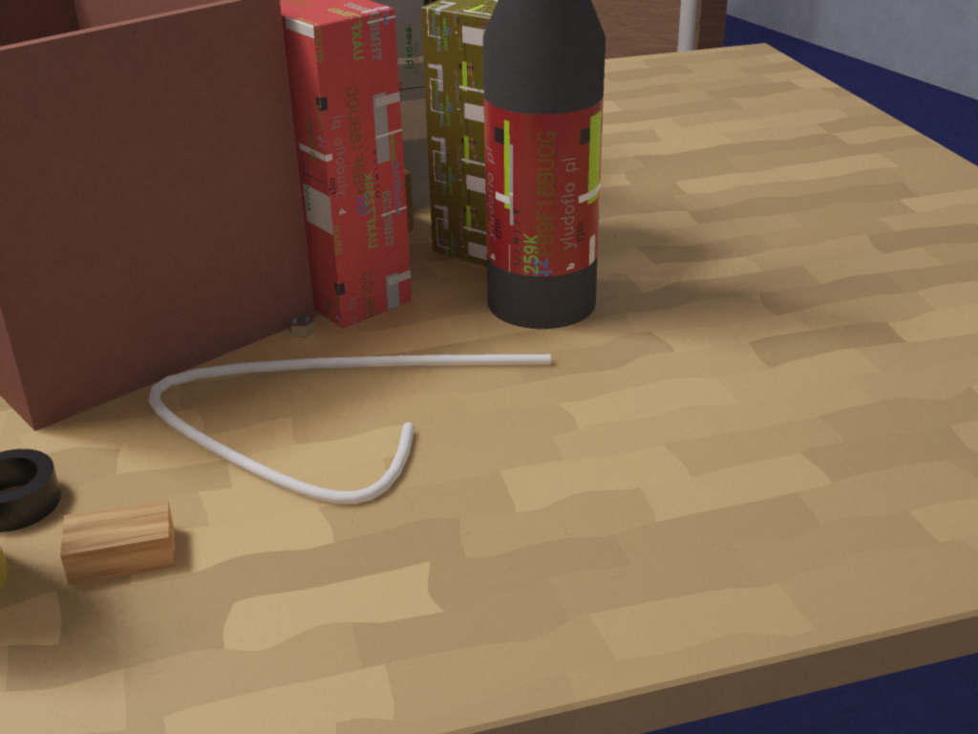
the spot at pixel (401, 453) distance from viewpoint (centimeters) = 64
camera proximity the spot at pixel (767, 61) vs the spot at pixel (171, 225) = spot at pixel (171, 225)
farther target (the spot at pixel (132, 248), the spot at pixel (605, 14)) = spot at pixel (605, 14)
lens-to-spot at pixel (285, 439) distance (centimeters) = 66
